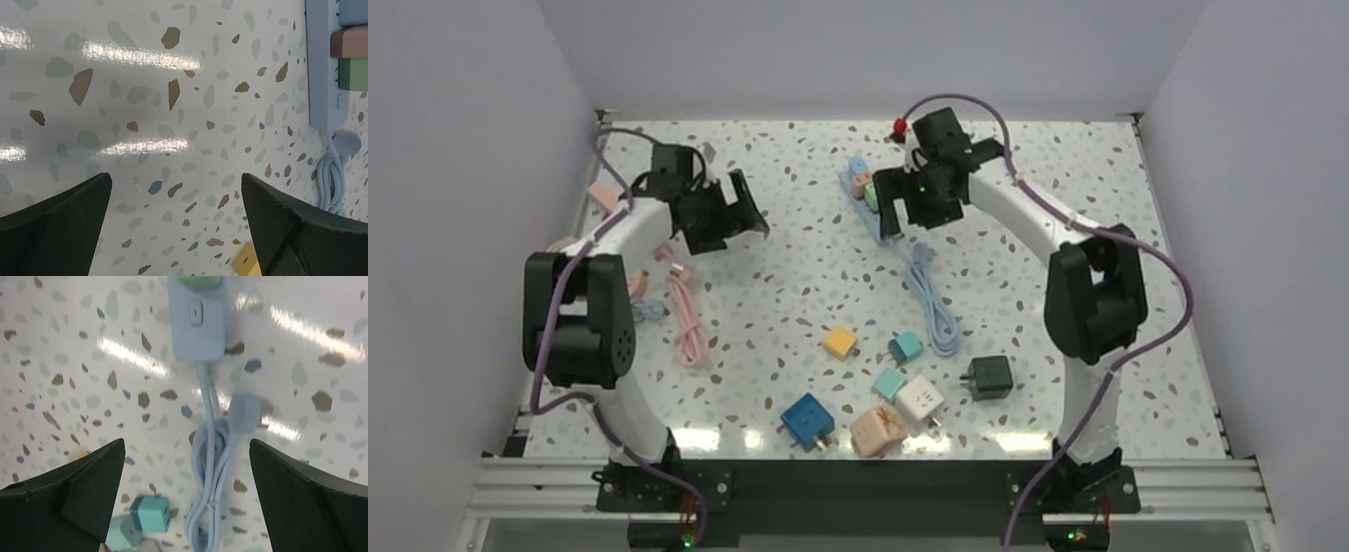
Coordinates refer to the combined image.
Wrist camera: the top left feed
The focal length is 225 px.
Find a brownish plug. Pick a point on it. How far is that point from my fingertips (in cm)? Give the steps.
Where the fingertips would meet: pixel (175, 176), depth ≈ 14.8 cm
Brownish plug: pixel (350, 42), depth ≈ 22.8 cm
Forward = object depth - fingertip depth = 22.8 - 14.8 = 8.0 cm
Right of the fingertips ≈ 17.5 cm
Down from the fingertips ≈ -12.5 cm
Total distance = sqrt(forward^2 + right^2 + down^2) = sqrt(8.0^2 + 17.5^2 + (-12.5)^2) = 22.9 cm
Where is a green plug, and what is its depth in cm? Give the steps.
Location: (352, 74)
Edges: (353, 58), (353, 90)
Span in pixels = 90 - 58 = 32 px
Actual span ≈ 3.5 cm
Depth = focal length * actual span / span in pixels = 225 * 3.5 / 32 = 24.6 cm
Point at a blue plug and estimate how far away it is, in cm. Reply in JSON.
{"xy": [352, 11], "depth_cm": 22.7}
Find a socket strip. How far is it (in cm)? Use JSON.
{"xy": [323, 85], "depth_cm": 26.5}
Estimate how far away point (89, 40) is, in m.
0.156
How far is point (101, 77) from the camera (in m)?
0.166
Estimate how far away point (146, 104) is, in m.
0.189
